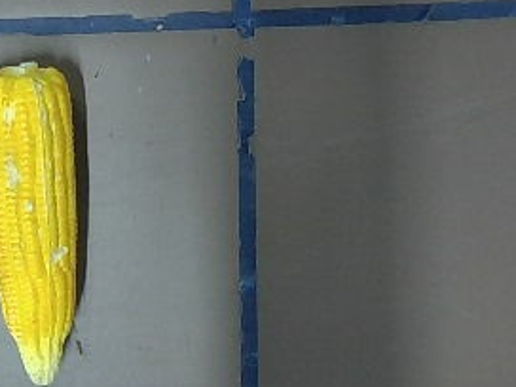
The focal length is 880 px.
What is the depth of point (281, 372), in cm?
53.2
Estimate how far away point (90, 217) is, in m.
0.518
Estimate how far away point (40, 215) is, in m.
0.471
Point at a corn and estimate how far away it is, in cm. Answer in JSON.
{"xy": [23, 109], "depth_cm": 46.0}
